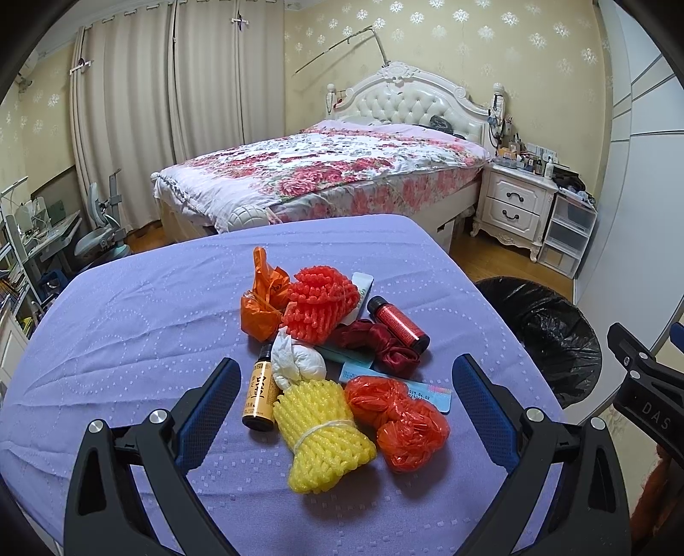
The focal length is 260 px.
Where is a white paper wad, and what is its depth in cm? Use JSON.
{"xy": [297, 361], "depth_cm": 17.4}
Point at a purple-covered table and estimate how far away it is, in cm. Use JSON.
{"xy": [128, 325], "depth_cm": 24.6}
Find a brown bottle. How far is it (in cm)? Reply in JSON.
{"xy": [259, 395], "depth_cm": 16.7}
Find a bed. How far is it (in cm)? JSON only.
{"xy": [325, 171], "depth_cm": 72.3}
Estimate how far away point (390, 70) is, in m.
1.75
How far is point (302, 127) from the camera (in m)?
2.90
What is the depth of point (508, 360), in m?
0.20
